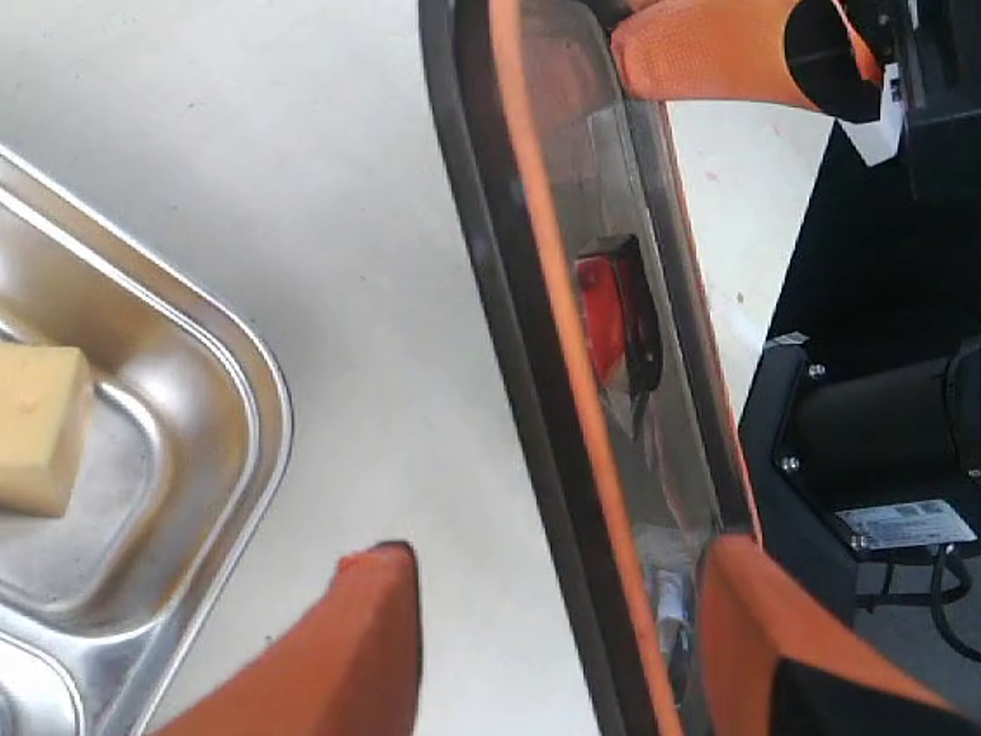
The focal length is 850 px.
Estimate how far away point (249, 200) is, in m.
0.31
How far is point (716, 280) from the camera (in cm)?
50.8
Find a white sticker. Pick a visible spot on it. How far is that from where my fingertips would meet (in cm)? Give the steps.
Where the fingertips would meet: pixel (565, 605), depth ≈ 12.0 cm
White sticker: pixel (895, 521), depth ≈ 45.8 cm
Ahead = object depth - fingertip depth = 45.8 - 12.0 = 33.8 cm
Right of the fingertips ≈ 18.0 cm
Down from the fingertips ≈ 4.5 cm
Straight-line distance = sqrt(ahead^2 + right^2 + down^2) = sqrt(33.8^2 + 18.0^2 + 4.5^2) = 38.6 cm
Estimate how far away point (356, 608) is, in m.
0.10
